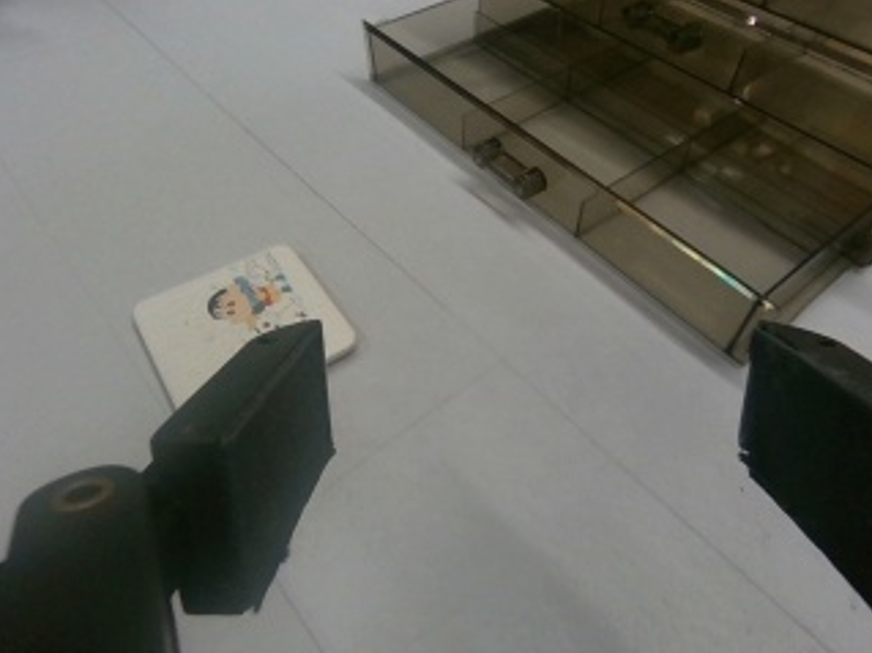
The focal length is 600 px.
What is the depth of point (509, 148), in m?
0.236
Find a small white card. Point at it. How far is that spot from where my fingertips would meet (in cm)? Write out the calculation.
Where the fingertips would meet: pixel (529, 359), depth ≈ 11.2 cm
Small white card: pixel (261, 293), depth ≈ 20.1 cm
Forward = object depth - fingertip depth = 20.1 - 11.2 = 8.9 cm
Right of the fingertips ≈ -8.4 cm
Down from the fingertips ≈ -1.7 cm
Total distance = sqrt(forward^2 + right^2 + down^2) = sqrt(8.9^2 + (-8.4)^2 + (-1.7)^2) = 12.4 cm
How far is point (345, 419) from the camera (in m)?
0.180
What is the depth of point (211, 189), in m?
0.244
